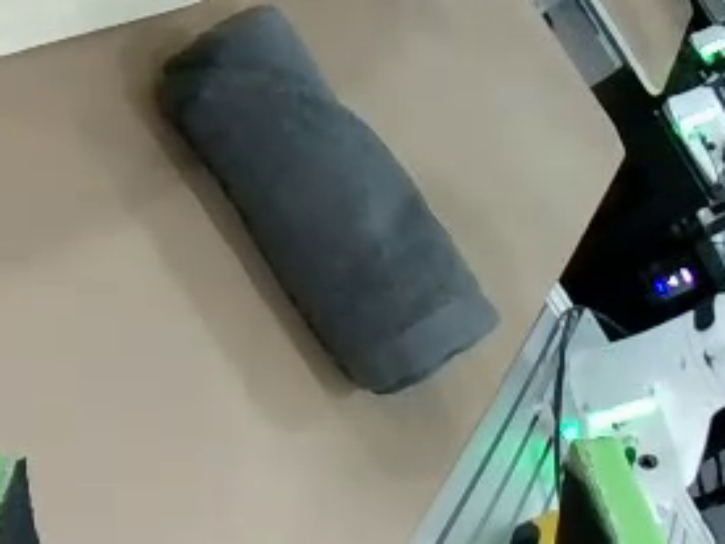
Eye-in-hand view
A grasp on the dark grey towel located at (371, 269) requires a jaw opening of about 8.2 cm.
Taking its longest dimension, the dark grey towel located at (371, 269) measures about 20.3 cm.
